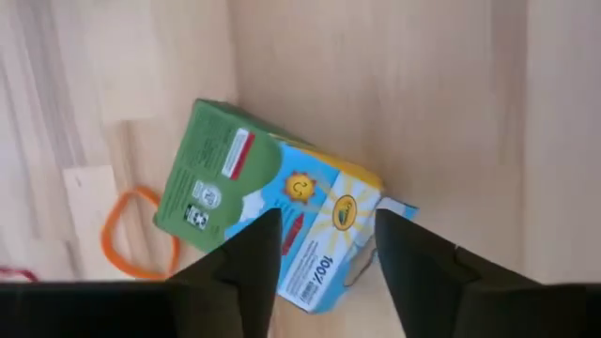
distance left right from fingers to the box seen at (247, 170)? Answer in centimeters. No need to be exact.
Probably 4cm to the left.
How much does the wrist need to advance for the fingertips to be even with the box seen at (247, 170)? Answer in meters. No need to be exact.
Looks like 0.03m.
